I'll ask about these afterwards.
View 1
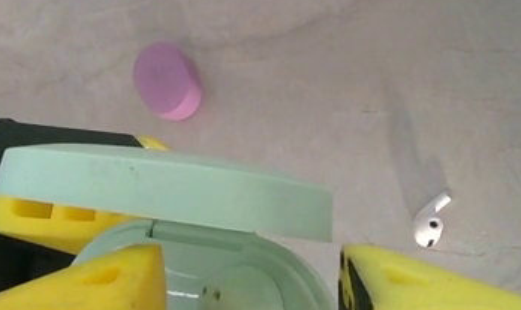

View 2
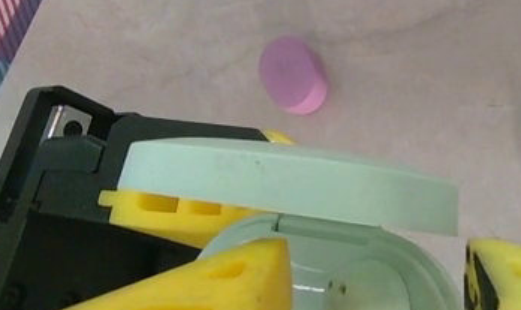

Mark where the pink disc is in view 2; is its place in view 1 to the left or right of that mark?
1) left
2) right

1)

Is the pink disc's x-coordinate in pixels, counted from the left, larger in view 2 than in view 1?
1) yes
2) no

1)

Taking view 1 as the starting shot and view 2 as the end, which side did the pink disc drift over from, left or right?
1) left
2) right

1)

